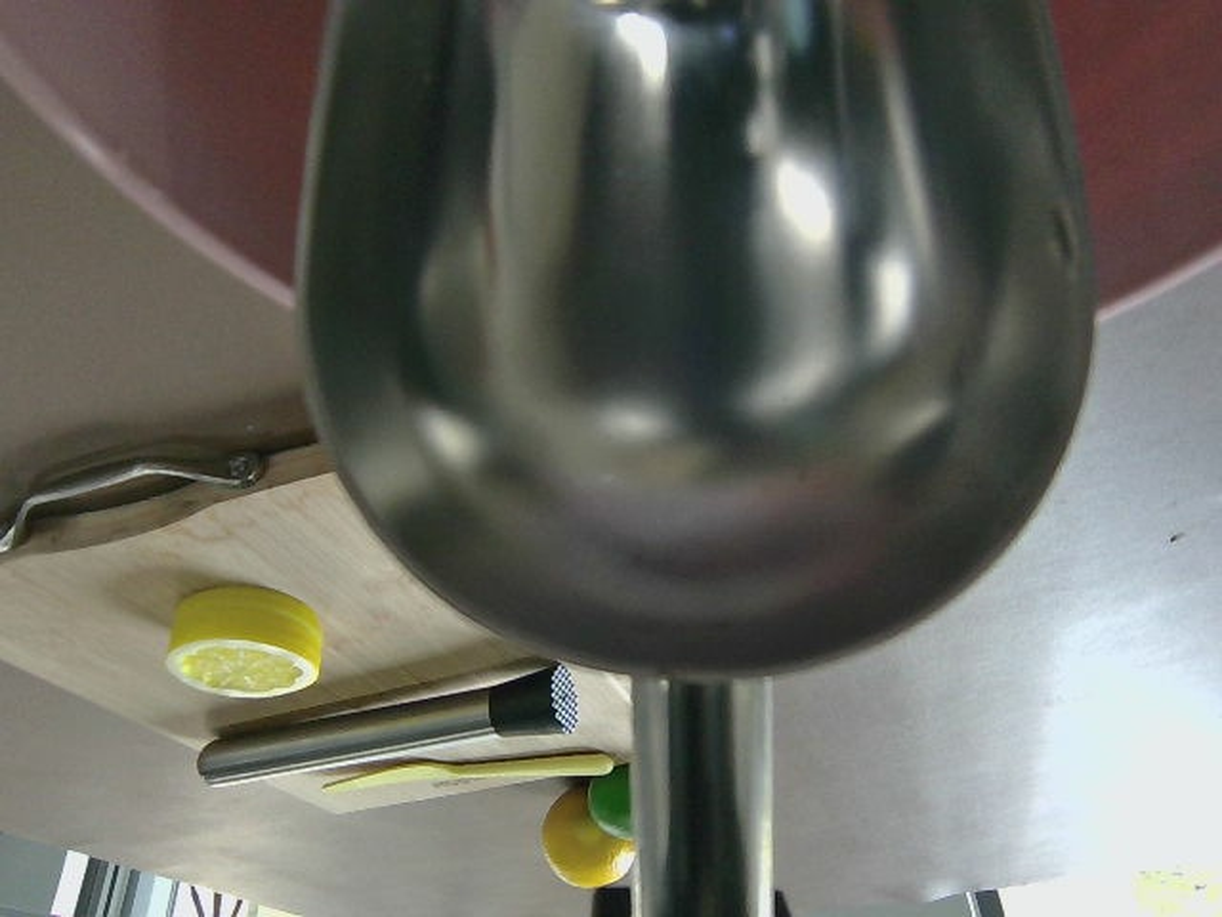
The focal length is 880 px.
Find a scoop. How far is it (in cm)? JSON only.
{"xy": [697, 297], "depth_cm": 10.5}
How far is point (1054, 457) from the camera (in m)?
0.122
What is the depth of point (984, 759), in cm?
63.8
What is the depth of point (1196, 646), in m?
0.499
